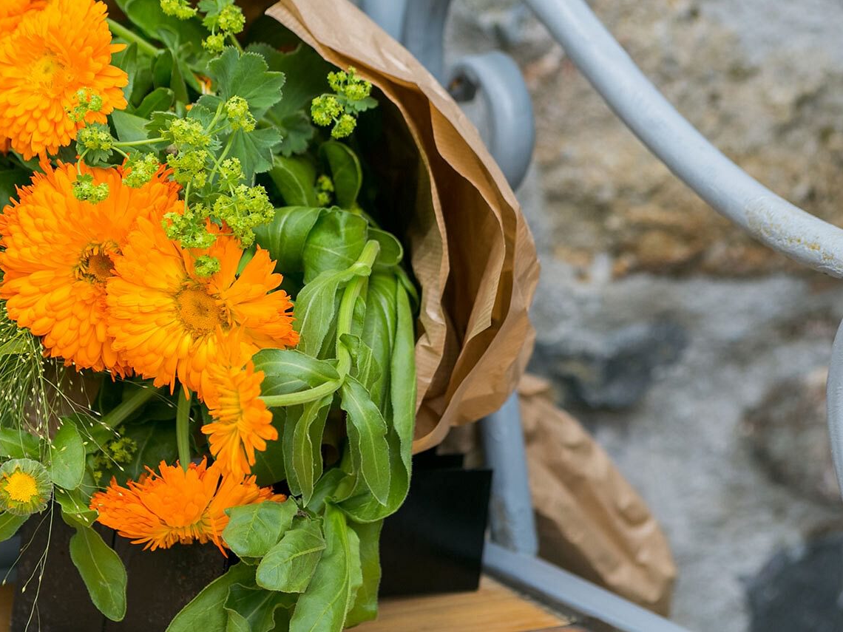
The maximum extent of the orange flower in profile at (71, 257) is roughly 6.1 cm.
